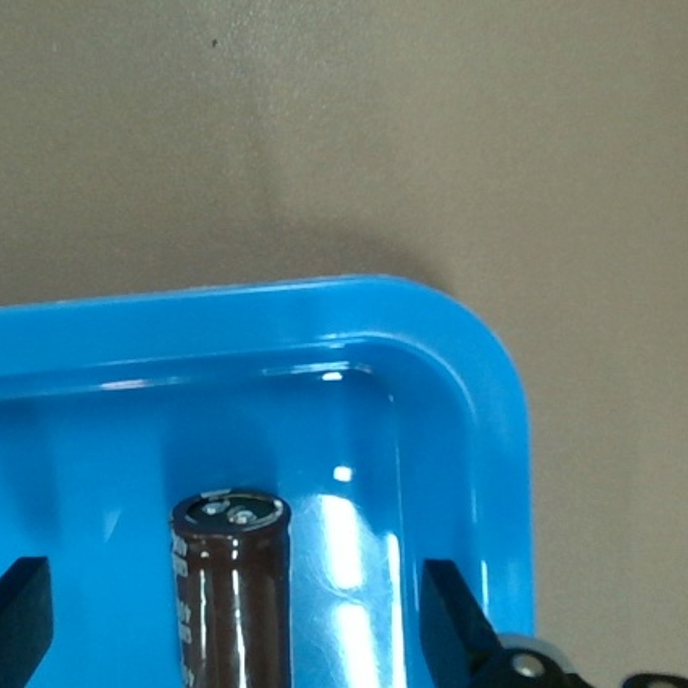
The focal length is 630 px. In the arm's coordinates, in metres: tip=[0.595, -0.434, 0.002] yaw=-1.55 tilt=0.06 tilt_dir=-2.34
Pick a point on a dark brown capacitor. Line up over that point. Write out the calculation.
Dark brown capacitor: at (229, 531)
Spot straight below the gripper: (236, 593)
Gap right in the image ≈ 0.000 m
Gap up in the image ≈ 0.025 m
Image right, in the arm's axes = (cos(yaw), sin(yaw)) = (cos(-1.55), sin(-1.55)) = (0.021, -1.000)
Image up, in the arm's axes = (-sin(yaw), cos(yaw)) = (1.000, 0.021)
Move = gap right · image right + gap up · image up = 0.000 · (0.021, -1.000) + 0.025 · (1.000, 0.021) = (0.025, 0.001) m
Goal = tip + move = (0.595, -0.434) + (0.025, 0.001) = (0.620, -0.433) m
Length of the move = √(0.025² + 0.001²) = 0.025 m
Already lined up (within 0.02 m)? 0.025 ≥ 0.02, so no
